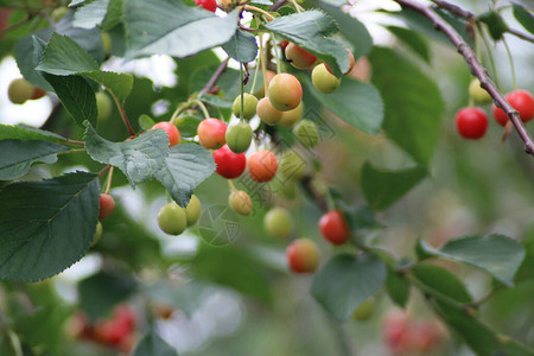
<question>Distance between the cherry at pixel (285, 91) and the cherry stem at pixel (262, 63) please
Measure in millimetres. Just the number.</question>
<answer>16</answer>
<question>quick check: the thin twig at pixel (214, 78) or the cherry stem at pixel (262, 63) closer to cam?</question>
<answer>cherry stem</answer>
<question>How far off is the red cherry at pixel (229, 163) from whoever took this picture? Measure in millimetres. Just the number.</question>
<answer>351</answer>
<question>What's the z-distance of the surface at (331, 44) from the camera? Measure in millimetres. Just the number.</question>
<answer>303</answer>
